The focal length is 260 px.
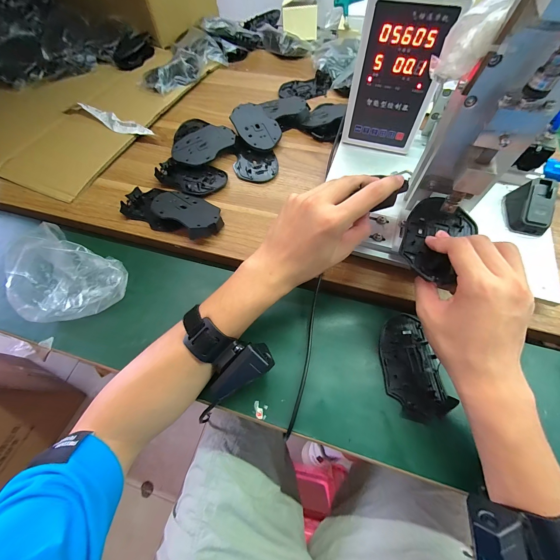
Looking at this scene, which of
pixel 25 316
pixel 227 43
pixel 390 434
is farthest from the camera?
pixel 227 43

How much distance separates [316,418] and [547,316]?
0.990 feet

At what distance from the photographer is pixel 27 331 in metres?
0.365

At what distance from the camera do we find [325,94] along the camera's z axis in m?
0.555

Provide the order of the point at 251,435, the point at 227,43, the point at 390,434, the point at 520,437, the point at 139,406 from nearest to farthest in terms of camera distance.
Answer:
the point at 520,437
the point at 139,406
the point at 390,434
the point at 251,435
the point at 227,43

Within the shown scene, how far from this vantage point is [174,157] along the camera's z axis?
1.466 ft

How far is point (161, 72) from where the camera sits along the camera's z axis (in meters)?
0.525

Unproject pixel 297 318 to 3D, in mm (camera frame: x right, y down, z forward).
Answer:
(23, 53, 355)

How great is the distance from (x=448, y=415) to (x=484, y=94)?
0.311m

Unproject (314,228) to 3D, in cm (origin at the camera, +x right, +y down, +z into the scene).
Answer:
(3.1, -4.6, 23.3)

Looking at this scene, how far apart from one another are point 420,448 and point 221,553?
29.6 cm

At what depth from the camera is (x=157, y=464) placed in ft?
3.001

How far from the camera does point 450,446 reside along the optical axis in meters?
0.270

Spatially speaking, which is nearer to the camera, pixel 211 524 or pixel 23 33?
pixel 211 524

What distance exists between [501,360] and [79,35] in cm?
98.1

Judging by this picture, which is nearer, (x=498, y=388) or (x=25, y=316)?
(x=498, y=388)

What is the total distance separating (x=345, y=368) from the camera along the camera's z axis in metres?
0.322

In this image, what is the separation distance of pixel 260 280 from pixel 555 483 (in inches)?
11.33

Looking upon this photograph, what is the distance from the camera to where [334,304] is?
35.2 centimetres

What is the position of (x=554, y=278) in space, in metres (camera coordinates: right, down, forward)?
(0.323, -0.002, 0.308)

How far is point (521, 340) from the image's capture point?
0.223m

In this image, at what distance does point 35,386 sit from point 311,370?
1.048 meters

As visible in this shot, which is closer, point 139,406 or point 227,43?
point 139,406
